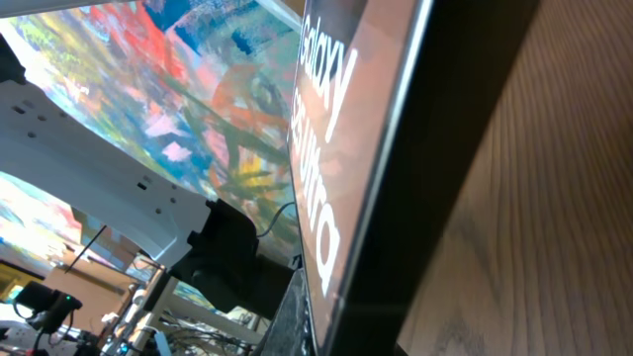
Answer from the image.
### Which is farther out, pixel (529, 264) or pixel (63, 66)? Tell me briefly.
Pixel (63, 66), by depth.

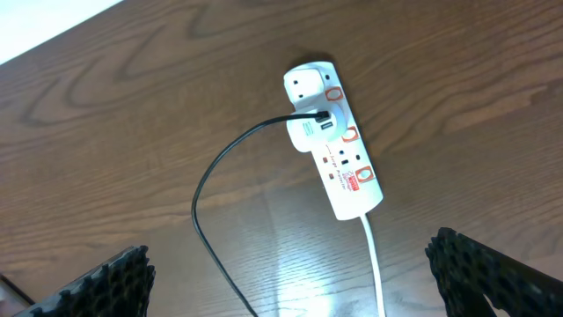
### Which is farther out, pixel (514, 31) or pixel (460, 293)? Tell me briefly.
Pixel (514, 31), by depth.

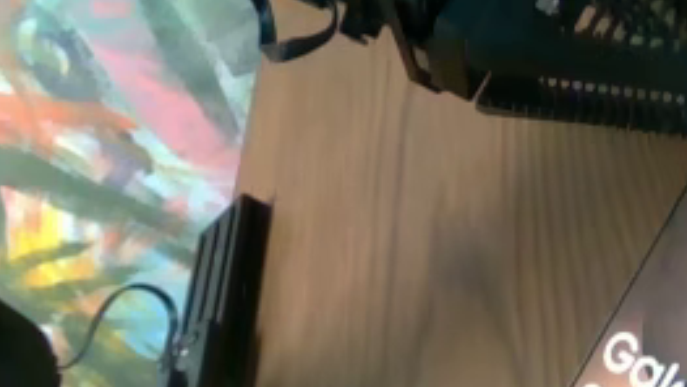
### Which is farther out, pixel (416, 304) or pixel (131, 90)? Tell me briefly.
Pixel (131, 90), by depth.

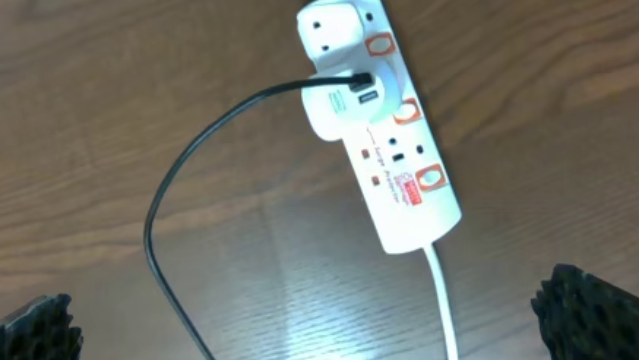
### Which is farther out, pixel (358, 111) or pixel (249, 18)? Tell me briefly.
Pixel (249, 18), by depth.

